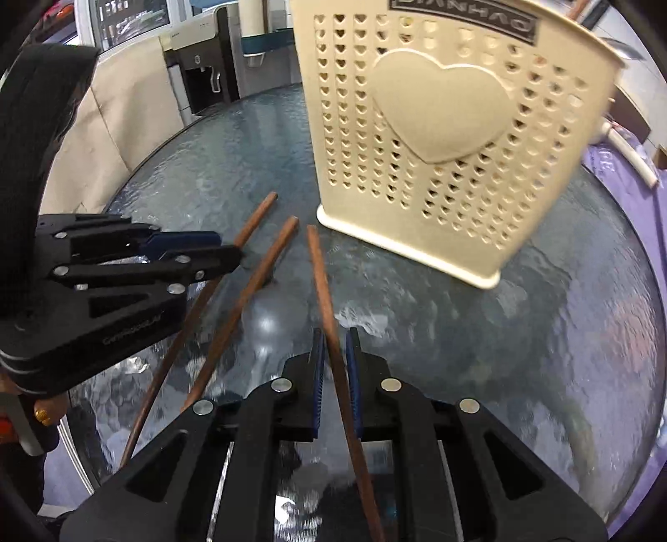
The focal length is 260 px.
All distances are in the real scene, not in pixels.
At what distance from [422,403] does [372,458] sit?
6.3cm

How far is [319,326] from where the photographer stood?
141 millimetres

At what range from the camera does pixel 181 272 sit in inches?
3.85

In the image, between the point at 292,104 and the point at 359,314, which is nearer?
the point at 359,314

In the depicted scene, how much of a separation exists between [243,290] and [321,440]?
0.098 metres

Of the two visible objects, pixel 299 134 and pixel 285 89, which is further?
pixel 285 89

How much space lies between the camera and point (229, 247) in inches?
5.57

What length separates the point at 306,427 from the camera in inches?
2.44

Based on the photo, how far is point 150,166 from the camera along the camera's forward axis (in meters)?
0.267

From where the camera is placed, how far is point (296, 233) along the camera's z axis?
0.180 meters

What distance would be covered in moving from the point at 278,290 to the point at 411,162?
4.10 inches

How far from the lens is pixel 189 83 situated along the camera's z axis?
25.85 inches

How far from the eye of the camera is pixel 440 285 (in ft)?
0.500

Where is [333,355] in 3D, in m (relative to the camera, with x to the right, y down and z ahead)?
(0.000, 0.043, 0.126)

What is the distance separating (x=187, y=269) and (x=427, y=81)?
128 millimetres

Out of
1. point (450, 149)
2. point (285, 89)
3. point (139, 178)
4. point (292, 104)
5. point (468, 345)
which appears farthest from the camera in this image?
point (285, 89)

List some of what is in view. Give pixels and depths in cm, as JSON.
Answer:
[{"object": "holder", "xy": [450, 138], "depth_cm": 8.9}, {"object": "chopstick", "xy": [323, 292], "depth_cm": 15.0}]

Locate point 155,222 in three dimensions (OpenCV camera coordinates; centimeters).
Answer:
(-16.8, -4.5, 19.8)
